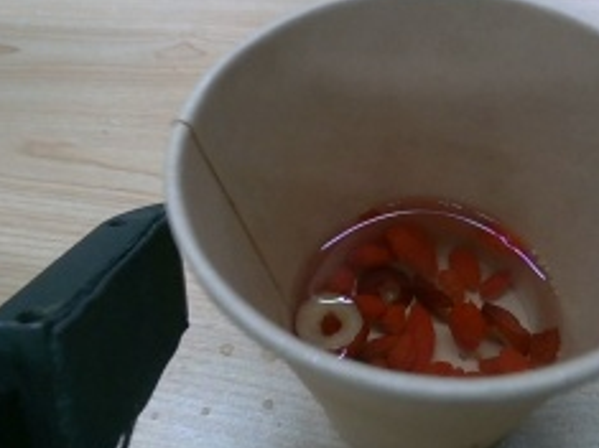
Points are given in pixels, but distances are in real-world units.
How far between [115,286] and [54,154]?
14.9 centimetres

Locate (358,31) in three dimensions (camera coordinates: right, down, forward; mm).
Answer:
(11, -37, 103)

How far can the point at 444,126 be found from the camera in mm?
105

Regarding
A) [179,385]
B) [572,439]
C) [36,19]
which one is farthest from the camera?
[36,19]

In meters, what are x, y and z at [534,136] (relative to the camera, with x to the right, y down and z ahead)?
(0.042, -0.016, 0.094)

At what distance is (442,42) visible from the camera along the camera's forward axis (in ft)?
0.34

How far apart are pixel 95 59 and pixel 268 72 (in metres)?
0.17

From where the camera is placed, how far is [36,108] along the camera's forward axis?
221mm

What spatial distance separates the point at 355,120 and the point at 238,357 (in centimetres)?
7.6

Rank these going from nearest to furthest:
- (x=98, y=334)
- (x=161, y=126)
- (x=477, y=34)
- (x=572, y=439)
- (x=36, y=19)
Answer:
1. (x=98, y=334)
2. (x=477, y=34)
3. (x=572, y=439)
4. (x=161, y=126)
5. (x=36, y=19)

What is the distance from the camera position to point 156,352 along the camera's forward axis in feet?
0.29

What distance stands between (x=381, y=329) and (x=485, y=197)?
38 mm

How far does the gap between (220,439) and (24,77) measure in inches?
6.81

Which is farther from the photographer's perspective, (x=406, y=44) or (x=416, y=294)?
(x=416, y=294)

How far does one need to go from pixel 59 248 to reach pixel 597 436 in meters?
0.16

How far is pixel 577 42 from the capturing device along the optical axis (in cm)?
7.9

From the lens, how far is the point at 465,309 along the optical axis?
12.1 cm

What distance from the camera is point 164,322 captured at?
3.50 inches

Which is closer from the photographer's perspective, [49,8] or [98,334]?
[98,334]

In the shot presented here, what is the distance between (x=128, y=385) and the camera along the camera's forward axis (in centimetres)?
8.0

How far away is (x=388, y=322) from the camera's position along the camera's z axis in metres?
0.13

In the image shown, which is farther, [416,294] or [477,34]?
[416,294]

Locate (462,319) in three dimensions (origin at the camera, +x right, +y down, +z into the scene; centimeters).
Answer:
(3.6, 2.1, 12.1)
